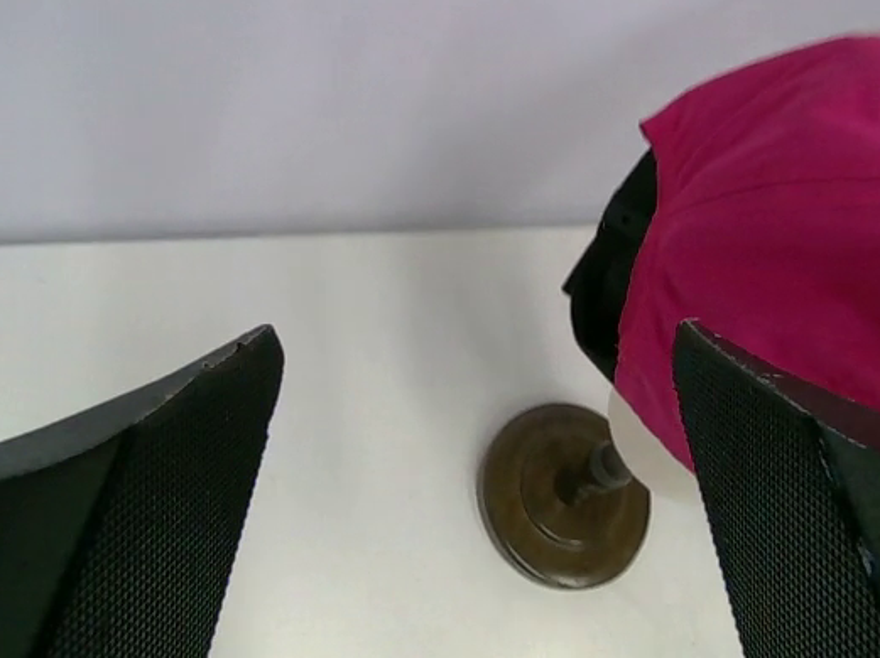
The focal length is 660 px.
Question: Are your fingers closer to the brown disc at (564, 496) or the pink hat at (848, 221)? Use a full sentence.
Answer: Of the brown disc at (564, 496) and the pink hat at (848, 221), the one closer to the gripper's fingertips is the pink hat.

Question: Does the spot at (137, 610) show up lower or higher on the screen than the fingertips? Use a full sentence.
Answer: The spot at (137, 610) is lower in the picture.

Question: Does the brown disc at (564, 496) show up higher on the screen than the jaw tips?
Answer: No.

